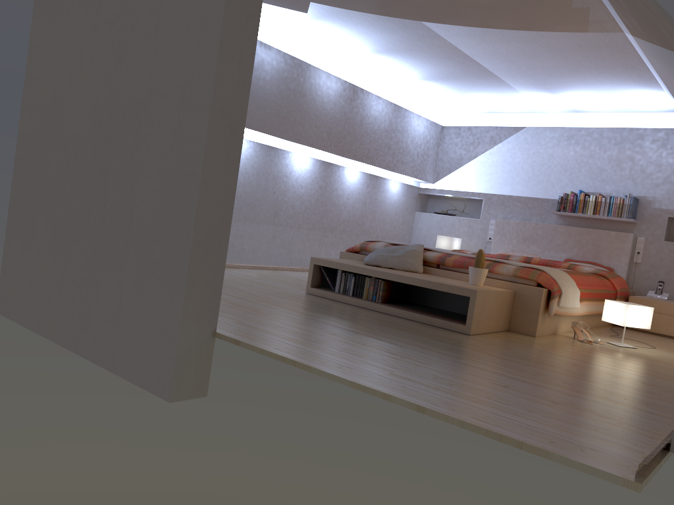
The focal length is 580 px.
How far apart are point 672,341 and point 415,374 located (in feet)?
12.6

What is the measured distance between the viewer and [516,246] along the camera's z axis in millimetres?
7396

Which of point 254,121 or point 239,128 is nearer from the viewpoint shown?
point 239,128

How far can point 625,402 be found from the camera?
103 inches

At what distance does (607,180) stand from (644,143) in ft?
1.82

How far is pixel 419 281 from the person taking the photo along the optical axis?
4145mm

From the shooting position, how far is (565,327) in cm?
475

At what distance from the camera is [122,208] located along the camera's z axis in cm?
303

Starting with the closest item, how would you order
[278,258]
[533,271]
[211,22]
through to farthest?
[211,22] < [533,271] < [278,258]

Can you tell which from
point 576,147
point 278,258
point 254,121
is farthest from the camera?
point 576,147

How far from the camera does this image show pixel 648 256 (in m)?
6.55

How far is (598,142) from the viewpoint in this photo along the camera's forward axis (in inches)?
273

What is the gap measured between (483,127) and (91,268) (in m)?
6.02

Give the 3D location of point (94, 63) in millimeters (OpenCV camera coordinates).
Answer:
(-1371, -1069, 3299)

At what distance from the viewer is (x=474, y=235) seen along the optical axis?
7876 millimetres

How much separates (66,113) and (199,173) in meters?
1.37

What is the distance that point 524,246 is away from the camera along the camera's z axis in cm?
733

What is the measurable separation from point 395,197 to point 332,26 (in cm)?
310

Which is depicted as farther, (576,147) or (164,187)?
(576,147)

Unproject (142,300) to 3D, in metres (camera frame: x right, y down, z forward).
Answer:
(-0.96, 0.23, 2.87)

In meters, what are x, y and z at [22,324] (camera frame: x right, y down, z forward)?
(-1.98, 0.45, 3.68)

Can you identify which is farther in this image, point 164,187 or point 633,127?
point 633,127

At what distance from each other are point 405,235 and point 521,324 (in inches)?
162
